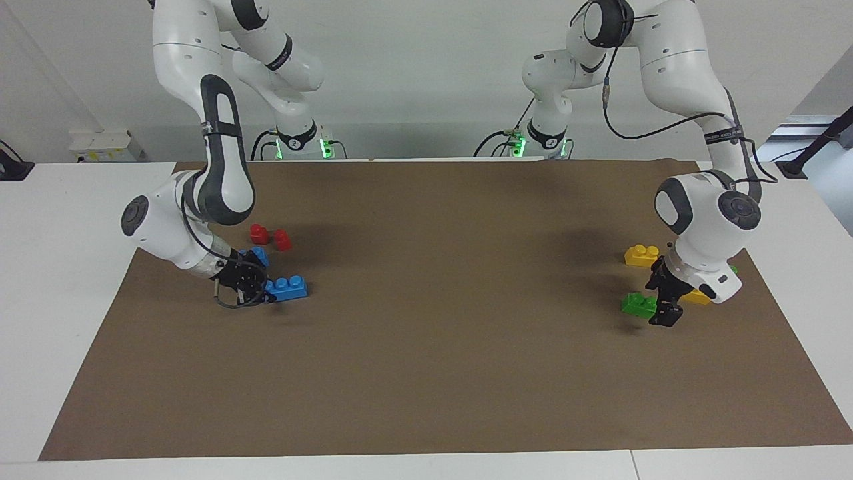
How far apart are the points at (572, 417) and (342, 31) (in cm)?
148.5
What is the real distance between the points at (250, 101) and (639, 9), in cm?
153.6
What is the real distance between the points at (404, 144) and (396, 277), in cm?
115.1
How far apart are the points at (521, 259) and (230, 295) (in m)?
0.715
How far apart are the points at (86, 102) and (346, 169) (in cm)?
134.6
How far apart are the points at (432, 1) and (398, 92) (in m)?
0.400
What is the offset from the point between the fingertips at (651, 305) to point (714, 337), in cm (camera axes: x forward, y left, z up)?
-0.7, -14.0, -7.2
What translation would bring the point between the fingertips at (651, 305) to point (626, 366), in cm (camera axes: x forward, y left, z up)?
-5.2, 8.4, -12.3
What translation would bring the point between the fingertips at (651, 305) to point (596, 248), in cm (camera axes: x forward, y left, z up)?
12.6, 7.3, 12.9
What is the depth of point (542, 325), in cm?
94.1
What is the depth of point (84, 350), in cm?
88.3
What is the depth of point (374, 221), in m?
1.108
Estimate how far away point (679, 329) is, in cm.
94.4
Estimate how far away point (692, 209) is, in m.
0.719
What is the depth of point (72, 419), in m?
0.804
